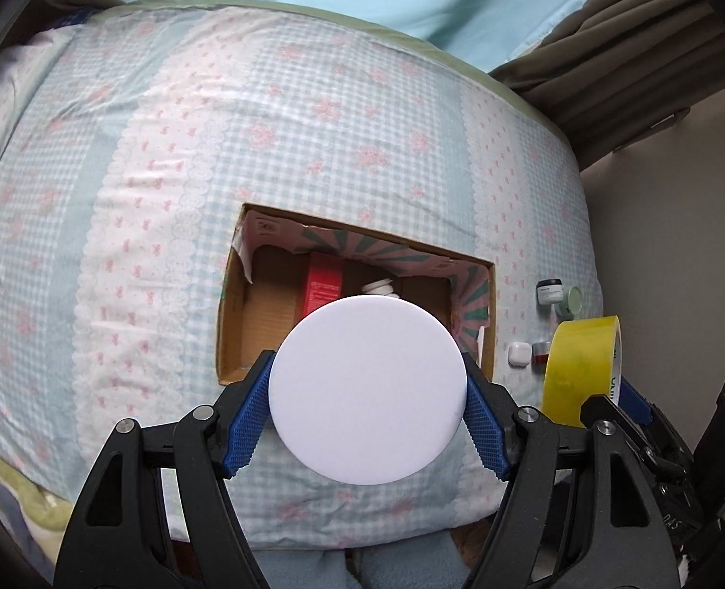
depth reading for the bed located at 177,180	31.5 cm.
